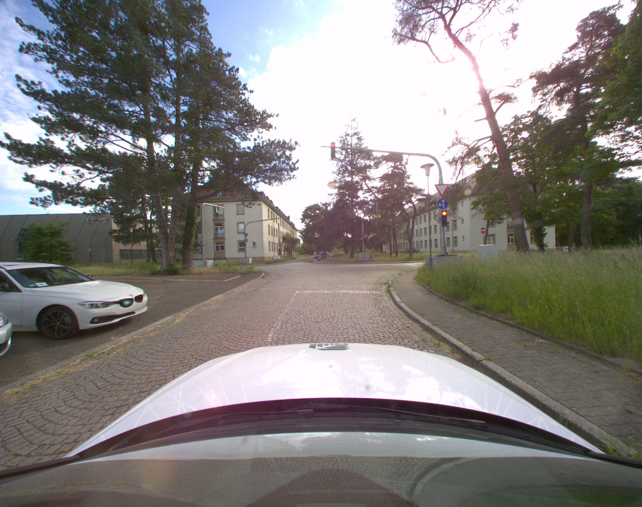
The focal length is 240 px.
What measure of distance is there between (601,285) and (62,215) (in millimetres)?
68240

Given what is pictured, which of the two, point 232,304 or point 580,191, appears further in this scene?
point 580,191

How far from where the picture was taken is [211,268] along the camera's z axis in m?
21.0

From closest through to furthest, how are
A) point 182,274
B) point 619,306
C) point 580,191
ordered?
point 619,306 → point 182,274 → point 580,191

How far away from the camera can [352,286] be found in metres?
10.7

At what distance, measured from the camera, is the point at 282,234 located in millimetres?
69308

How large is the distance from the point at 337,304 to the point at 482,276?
3.96 meters

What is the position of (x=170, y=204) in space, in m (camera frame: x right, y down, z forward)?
(-13.87, -4.20, 21.45)

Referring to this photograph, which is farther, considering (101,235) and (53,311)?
(101,235)

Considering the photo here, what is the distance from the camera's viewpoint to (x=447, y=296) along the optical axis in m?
6.88

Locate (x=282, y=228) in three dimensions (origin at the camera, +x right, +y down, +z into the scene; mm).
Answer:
(-12294, -6662, 69481)

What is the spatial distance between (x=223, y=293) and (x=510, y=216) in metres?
15.6

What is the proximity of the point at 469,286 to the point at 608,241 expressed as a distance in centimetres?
9982

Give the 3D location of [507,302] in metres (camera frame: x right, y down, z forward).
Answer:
(3.81, 1.04, 5.01)

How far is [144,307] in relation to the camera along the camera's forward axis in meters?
6.02

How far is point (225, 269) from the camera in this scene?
20.5m

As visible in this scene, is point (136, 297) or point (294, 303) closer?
point (136, 297)

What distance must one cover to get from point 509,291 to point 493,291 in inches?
12.3

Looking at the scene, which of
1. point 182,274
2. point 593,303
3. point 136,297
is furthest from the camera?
point 182,274

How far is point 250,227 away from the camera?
45.6m

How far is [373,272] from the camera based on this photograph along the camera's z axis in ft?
58.7

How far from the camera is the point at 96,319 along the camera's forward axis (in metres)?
4.85

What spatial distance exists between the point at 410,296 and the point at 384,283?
4.21 meters
